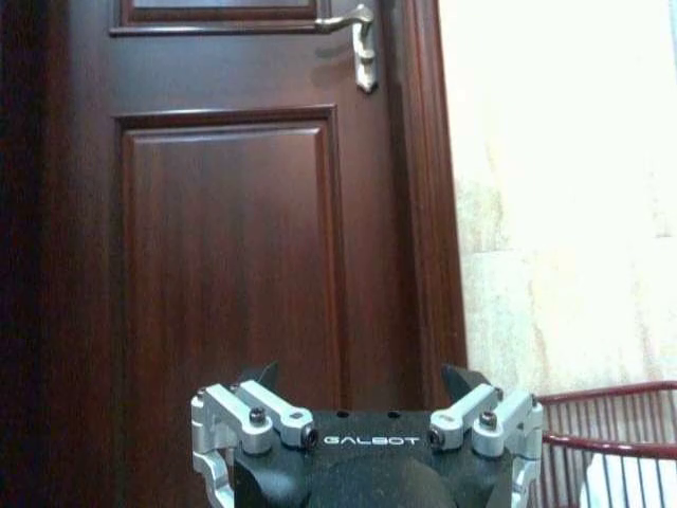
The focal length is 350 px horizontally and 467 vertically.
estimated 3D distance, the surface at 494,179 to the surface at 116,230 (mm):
718
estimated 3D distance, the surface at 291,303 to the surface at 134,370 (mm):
306
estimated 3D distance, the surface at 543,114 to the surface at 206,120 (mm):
660
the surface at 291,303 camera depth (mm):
682
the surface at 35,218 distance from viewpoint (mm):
612
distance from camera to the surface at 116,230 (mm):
656
